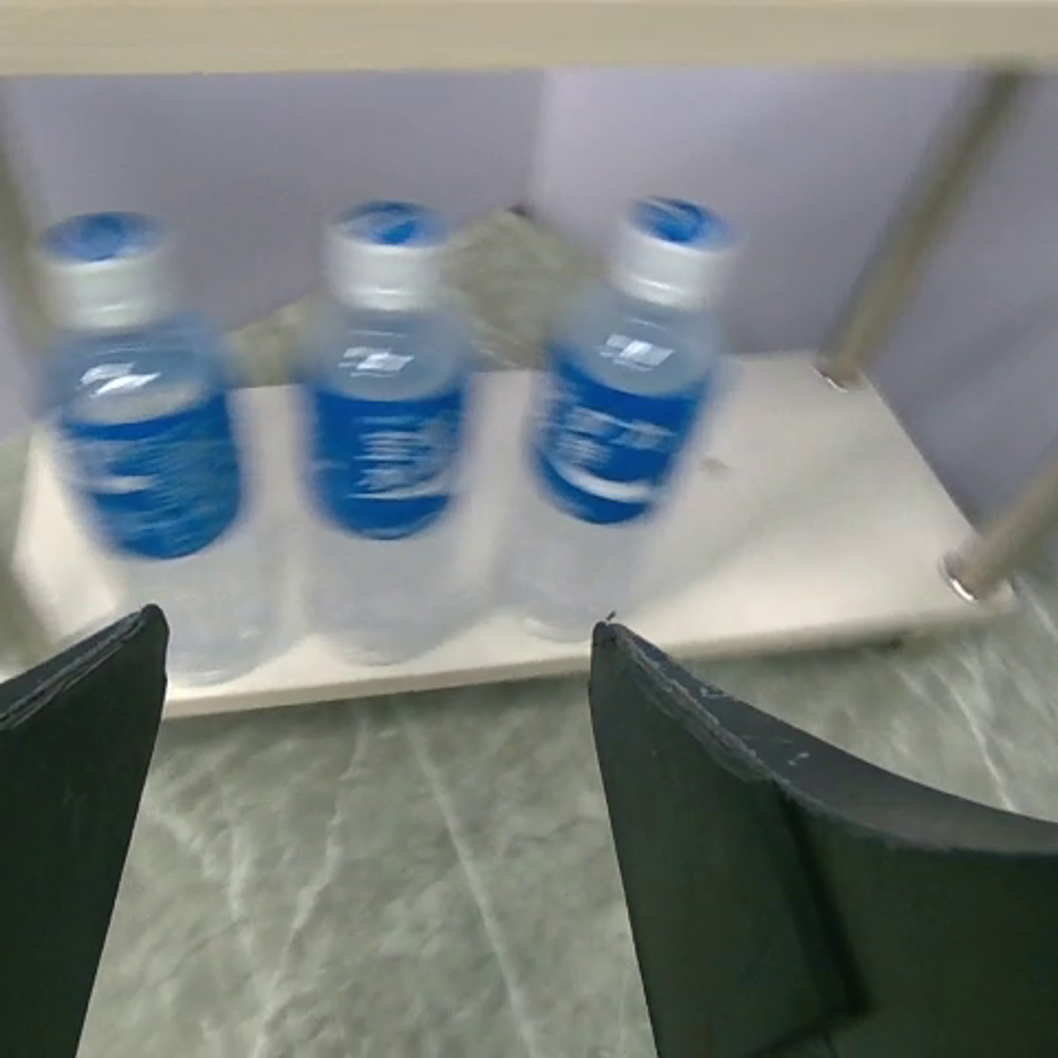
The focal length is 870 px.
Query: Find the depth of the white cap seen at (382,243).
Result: In this image, the depth of the white cap seen at (382,243) is roughly 0.246 m.
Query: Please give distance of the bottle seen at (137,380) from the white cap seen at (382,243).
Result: The 3D distance between the bottle seen at (137,380) and the white cap seen at (382,243) comes to 0.085 m.
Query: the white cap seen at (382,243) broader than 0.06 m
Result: no
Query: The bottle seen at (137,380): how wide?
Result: Width-wise, the bottle seen at (137,380) comes in at 0.056 m.
